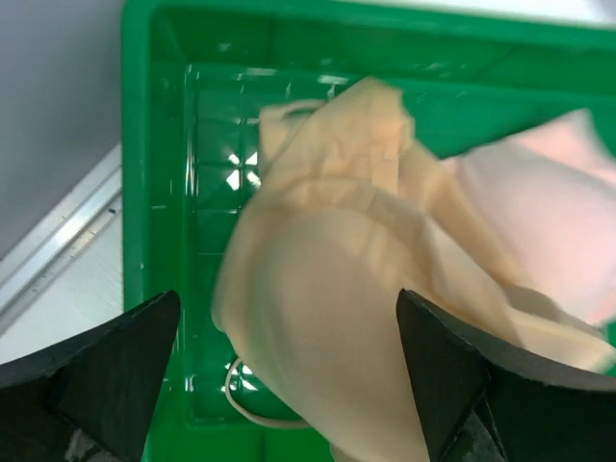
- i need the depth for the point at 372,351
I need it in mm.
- Around 147 mm.
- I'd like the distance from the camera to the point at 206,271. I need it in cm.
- 22.7 cm or so.
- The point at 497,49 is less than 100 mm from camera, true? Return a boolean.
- false
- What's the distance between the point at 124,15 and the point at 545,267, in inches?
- 9.8 in
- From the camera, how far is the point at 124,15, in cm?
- It's roughly 15.7 cm from the lens.
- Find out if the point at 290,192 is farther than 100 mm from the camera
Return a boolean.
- true
